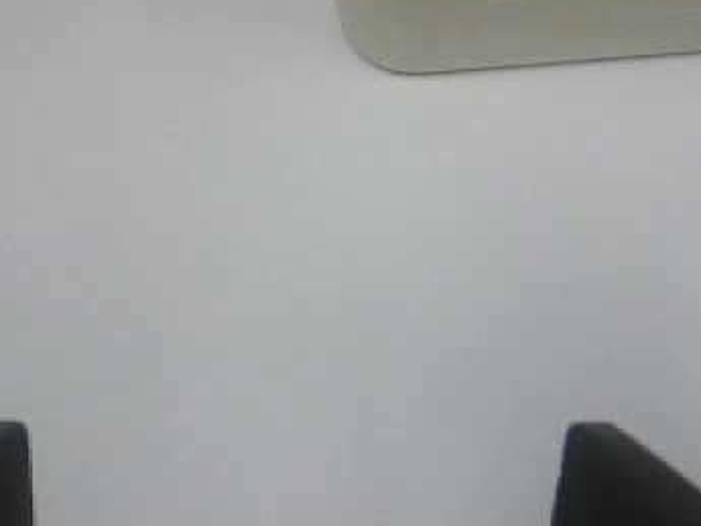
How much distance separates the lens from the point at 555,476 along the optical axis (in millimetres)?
349

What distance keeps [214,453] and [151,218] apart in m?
0.105

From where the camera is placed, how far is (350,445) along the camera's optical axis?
35.0 centimetres

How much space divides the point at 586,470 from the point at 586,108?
35.7 centimetres

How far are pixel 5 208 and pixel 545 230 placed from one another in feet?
0.707

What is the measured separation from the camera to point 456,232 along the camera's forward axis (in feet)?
1.334

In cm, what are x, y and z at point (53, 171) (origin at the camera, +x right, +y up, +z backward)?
(-12.2, 3.8, -41.0)

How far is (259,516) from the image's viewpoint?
13.10 inches

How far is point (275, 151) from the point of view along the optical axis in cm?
42.4

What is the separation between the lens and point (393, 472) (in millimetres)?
345

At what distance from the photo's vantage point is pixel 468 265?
398mm

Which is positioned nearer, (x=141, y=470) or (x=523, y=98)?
(x=141, y=470)

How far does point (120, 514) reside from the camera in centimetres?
33.0

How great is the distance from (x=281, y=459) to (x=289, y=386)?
0.092 ft

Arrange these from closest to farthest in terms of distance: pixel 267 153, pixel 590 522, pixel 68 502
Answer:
pixel 590 522 → pixel 68 502 → pixel 267 153

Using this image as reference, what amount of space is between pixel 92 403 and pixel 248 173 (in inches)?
4.63

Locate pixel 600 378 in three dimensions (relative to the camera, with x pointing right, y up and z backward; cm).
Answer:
(8.9, -4.1, -37.1)

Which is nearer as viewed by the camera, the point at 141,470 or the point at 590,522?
the point at 590,522

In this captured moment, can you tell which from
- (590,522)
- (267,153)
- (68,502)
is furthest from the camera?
(267,153)

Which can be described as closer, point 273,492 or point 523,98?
point 273,492

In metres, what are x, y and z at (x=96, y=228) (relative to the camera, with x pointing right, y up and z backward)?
(-0.100, 0.014, -0.397)

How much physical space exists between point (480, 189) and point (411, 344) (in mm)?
81

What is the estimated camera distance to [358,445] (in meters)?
0.350
